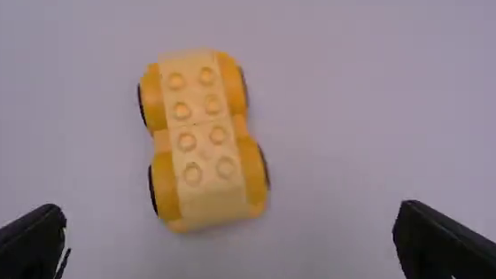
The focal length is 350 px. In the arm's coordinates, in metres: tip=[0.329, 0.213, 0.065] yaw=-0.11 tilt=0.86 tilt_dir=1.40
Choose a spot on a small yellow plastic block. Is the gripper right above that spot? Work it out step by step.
Small yellow plastic block: pixel (209, 175)
Spot straight below the gripper: (221, 233)
Offset right in the picture ≈ -0.007 m
Offset up in the picture ≈ 0.024 m
Picture right, in the arm's axes = (cos(yaw), sin(yaw)) = (cos(-0.11), sin(-0.11)) = (0.994, -0.110)
Picture up, in the arm's axes = (-sin(yaw), cos(yaw)) = (0.110, 0.994)
Move = offset right × picture right + offset up × picture up = -0.007 × (0.994, -0.110) + 0.024 × (0.110, 0.994) = (-0.004, 0.025) m
Goal = tip + move = (0.329, 0.213) + (-0.004, 0.025) = (0.325, 0.238) m
Distance to move = √((-0.004)² + 0.025²) = 0.025 m
Lined up (within 0.02 m)? 0.025 ≥ 0.02, so no
